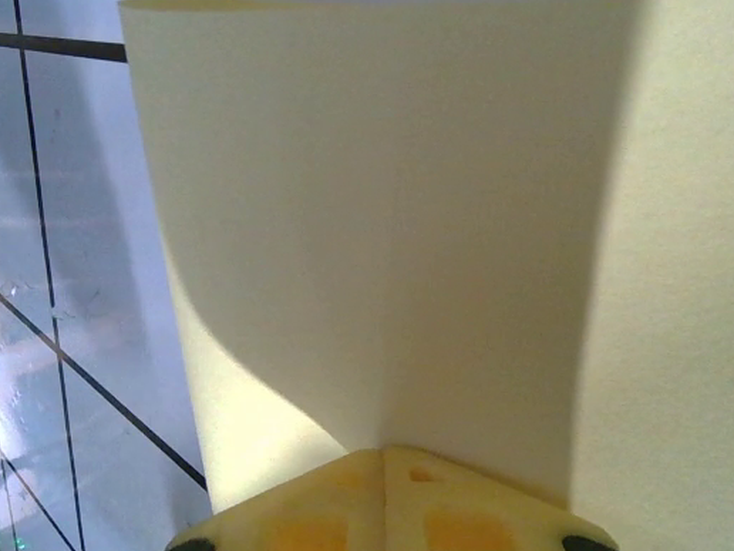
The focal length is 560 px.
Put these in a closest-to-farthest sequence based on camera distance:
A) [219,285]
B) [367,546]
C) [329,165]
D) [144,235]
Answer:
[367,546] → [329,165] → [219,285] → [144,235]

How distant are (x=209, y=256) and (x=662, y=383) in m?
0.085

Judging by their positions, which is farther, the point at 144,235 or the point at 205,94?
the point at 144,235

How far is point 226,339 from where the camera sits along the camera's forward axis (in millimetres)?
118

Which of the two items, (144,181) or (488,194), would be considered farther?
(144,181)

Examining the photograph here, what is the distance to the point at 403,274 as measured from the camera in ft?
0.267

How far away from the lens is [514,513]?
0.223 ft

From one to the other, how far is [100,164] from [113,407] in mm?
76

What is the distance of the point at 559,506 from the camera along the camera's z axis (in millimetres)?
74

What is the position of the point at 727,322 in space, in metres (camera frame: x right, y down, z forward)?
(0.036, 0.005, 0.056)

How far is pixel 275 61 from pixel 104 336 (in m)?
0.112

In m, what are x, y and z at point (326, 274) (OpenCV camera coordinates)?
(-0.007, 0.000, 0.092)

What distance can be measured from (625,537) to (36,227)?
188mm

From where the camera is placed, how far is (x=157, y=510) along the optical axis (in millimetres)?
167

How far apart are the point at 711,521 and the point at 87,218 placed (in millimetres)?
154

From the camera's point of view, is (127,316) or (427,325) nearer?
(427,325)

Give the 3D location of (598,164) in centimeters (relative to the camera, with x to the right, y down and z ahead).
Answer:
(2.5, -1.2, 6.0)

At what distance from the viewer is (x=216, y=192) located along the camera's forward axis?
0.107 meters

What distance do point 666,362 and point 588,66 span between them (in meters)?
0.033

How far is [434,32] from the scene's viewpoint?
0.223 ft

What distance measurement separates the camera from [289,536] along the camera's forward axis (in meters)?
0.067

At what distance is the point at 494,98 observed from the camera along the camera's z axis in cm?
6.5

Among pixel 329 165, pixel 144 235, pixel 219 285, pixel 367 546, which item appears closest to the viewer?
pixel 367 546
